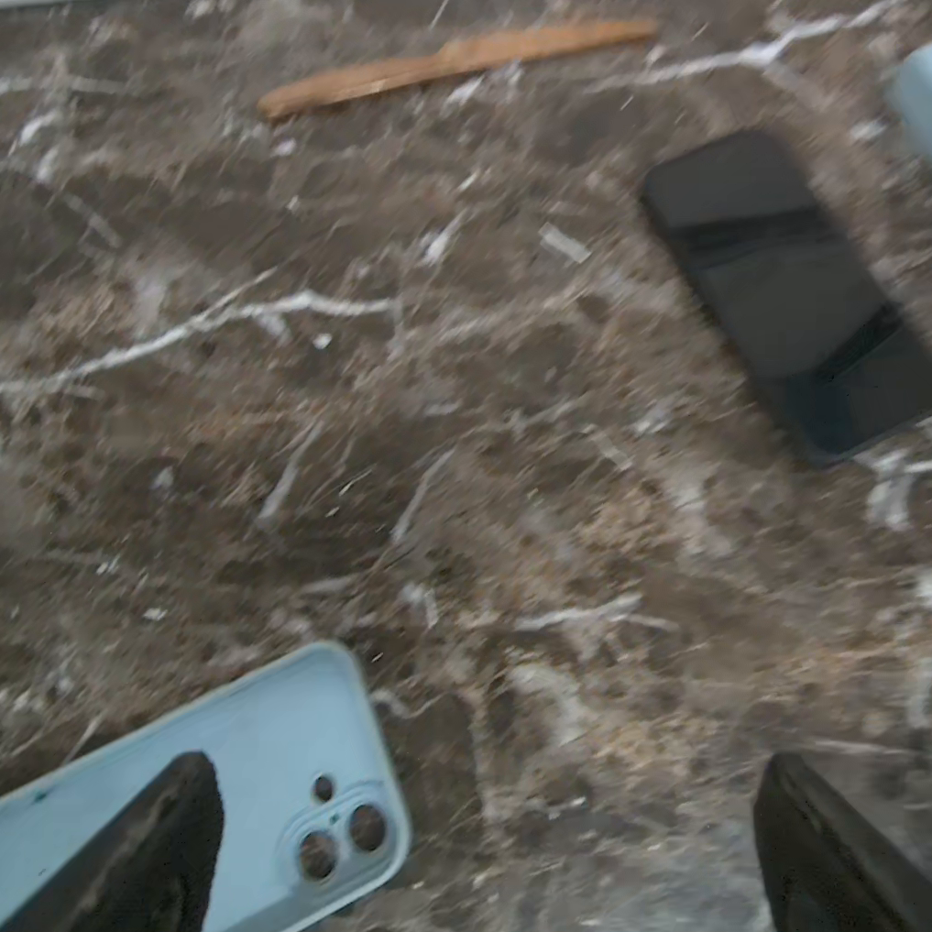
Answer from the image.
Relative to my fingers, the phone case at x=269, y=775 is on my left.
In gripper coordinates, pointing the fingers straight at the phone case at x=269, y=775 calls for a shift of 7.2 cm left and 10.4 cm down.
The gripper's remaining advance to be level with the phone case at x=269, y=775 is 8.1 cm.
